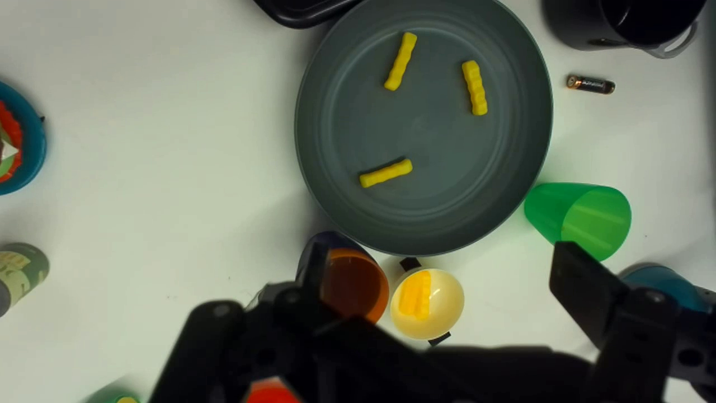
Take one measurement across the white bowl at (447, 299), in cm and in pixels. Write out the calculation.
True span ≈ 7.9 cm
Edges: (415, 338), (436, 269)
Apparent span = √((436 − 415)² + (338 − 269)²) = 72 px
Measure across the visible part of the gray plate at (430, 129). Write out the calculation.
True span ≈ 25.1 cm
Edges: (294, 128), (552, 128)
Apparent span = 552 − 294 = 258 px
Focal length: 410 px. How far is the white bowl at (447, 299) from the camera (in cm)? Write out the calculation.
Depth = focal length × true span / apparent span = 410 × 7.9 / 72 = 45.0 cm
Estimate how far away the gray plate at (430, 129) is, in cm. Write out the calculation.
Depth = focal length × true span / apparent span = 410 × 25.1 / 258 = 39.9 cm
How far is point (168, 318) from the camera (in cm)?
41.2
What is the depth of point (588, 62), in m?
0.43
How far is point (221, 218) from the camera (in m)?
0.40
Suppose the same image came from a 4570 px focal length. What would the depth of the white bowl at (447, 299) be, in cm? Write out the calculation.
Depth = focal length × true span / apparent span = 4570 × 7.9 / 72 = 501.4 cm
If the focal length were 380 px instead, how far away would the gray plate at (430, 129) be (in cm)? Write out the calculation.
Depth = focal length × true span / apparent span = 380 × 25.1 / 258 = 37.0 cm
